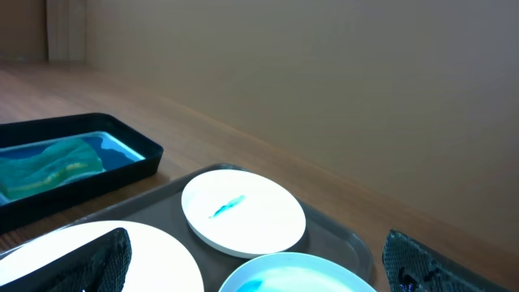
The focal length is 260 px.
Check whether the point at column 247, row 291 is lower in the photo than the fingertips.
yes

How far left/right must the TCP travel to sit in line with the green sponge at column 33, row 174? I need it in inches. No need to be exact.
left: 11 in

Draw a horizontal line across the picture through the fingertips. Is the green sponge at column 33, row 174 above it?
yes

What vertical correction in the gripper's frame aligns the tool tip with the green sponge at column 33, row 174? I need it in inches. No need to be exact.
down: 4 in

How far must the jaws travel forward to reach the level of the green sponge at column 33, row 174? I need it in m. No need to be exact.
about 0.21 m

